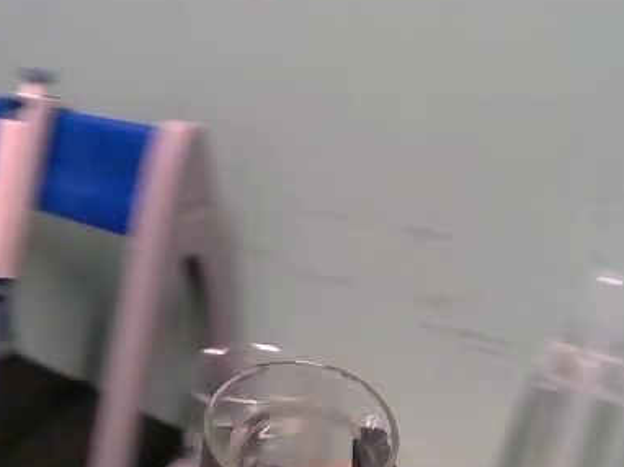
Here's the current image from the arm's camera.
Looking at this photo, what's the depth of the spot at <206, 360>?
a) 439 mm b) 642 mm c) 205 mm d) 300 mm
a) 439 mm
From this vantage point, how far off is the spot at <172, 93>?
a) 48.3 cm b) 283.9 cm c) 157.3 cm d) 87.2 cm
a) 48.3 cm
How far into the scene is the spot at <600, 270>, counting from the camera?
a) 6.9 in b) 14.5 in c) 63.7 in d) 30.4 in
b) 14.5 in
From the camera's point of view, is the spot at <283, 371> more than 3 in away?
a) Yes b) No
a) Yes
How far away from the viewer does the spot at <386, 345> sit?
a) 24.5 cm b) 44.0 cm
b) 44.0 cm
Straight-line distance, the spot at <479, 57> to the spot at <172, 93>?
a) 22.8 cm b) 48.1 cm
a) 22.8 cm
